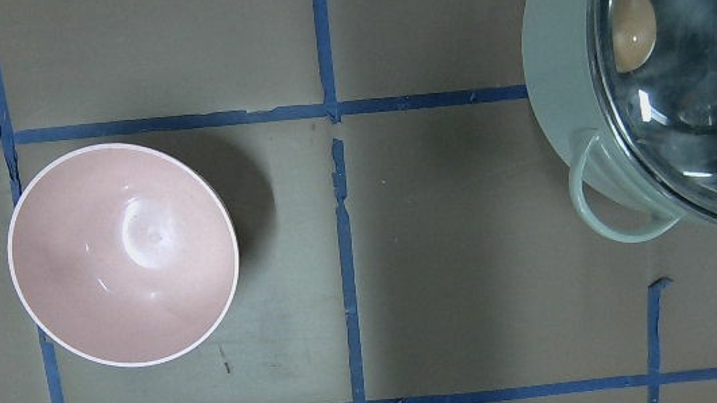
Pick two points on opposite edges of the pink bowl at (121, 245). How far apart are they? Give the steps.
True span ≈ 14.7 cm
Opposite edges: (123, 144), (123, 365)
Span in the image = 365 - 144 = 221 px
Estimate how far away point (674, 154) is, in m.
0.417
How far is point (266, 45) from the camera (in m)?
0.445
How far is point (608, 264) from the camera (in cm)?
48.4
